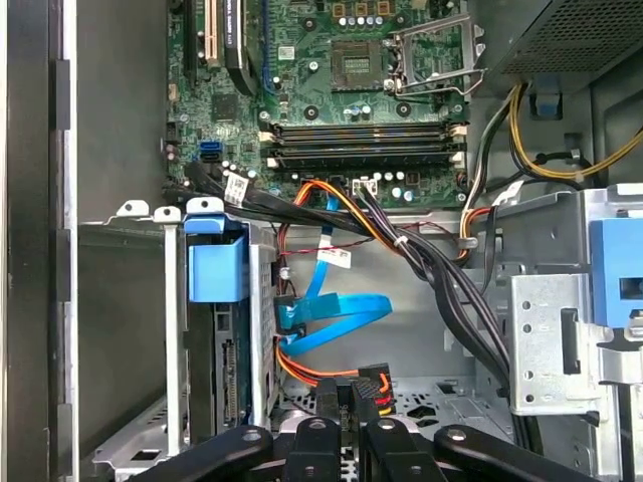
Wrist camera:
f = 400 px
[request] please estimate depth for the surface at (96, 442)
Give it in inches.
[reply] 7.9 in
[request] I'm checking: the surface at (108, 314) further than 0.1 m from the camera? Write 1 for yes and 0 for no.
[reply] 1
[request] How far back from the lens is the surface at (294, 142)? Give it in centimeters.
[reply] 31.7 cm
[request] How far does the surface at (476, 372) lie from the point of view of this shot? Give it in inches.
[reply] 12.4 in
